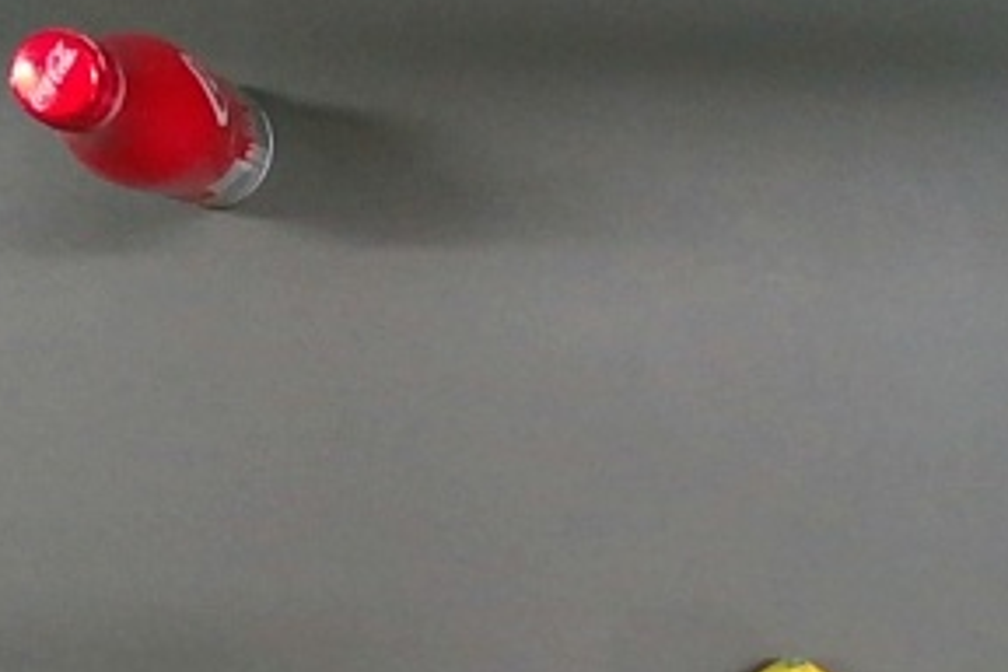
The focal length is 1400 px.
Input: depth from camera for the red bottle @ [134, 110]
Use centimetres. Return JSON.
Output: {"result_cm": 43.6}
